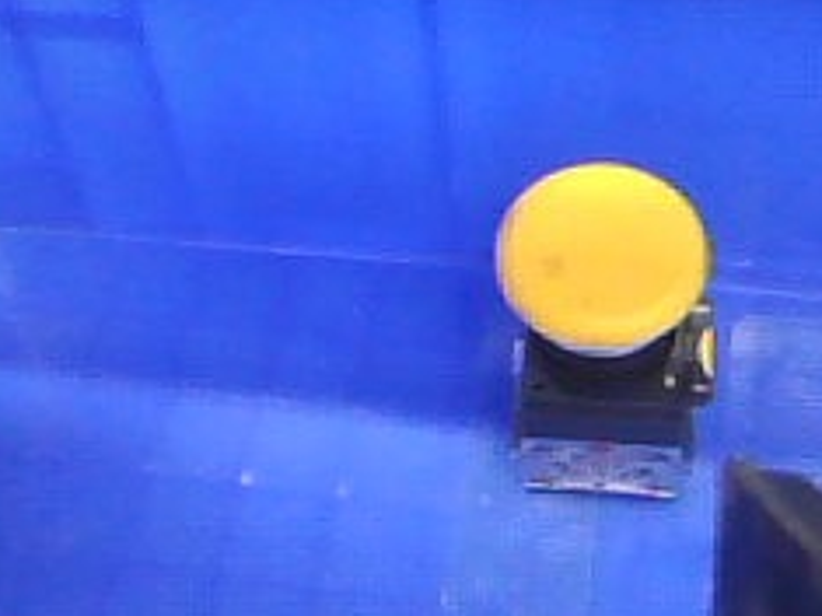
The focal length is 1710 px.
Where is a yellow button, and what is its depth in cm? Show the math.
Pixel: (603, 246)
Edge pixels: (498, 257), (708, 257)
Apparent size = 708 − 498 = 210 px
Actual size ≈ 3.7 cm
Depth = focal length × actual size / apparent size = 1710 × 3.7 / 210 = 30.1 cm
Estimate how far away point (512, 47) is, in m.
0.337
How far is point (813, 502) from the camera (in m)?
0.109
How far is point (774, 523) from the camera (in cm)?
10.4
